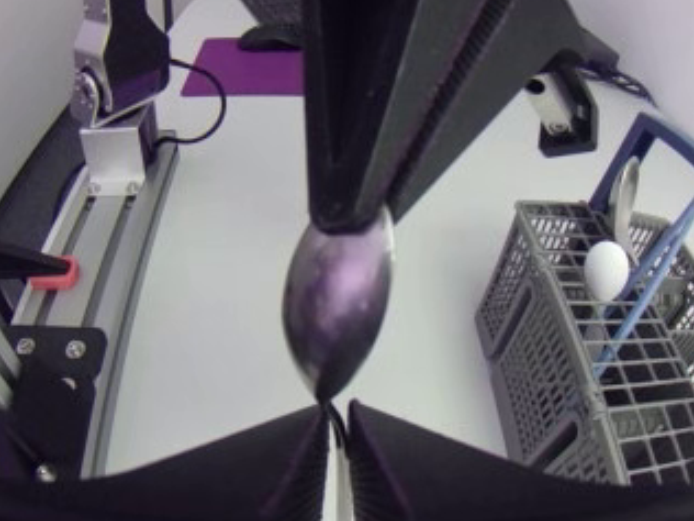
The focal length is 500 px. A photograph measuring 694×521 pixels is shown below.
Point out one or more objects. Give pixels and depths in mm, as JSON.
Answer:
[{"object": "basket", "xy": [627, 352], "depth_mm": 254}]

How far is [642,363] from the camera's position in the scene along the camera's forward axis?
0.778 feet

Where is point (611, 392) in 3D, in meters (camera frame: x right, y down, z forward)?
(0.140, 0.068, 0.232)

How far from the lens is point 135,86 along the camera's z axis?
0.37 m

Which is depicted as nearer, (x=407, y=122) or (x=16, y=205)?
(x=407, y=122)

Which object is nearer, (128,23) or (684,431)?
(684,431)

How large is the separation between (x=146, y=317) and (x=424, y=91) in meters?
0.35

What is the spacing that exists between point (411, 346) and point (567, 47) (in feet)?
0.98

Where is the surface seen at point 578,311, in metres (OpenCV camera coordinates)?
(0.135, 0.028, 0.269)

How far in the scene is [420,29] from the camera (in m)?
0.07

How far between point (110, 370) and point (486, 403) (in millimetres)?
272

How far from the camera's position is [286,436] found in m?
0.07

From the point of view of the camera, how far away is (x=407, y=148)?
0.264 feet

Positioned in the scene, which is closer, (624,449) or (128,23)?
(624,449)

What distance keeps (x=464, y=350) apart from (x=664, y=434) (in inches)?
7.60

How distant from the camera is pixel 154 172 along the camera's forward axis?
0.45 m

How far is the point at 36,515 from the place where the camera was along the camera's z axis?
3.7cm

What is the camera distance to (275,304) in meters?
0.40
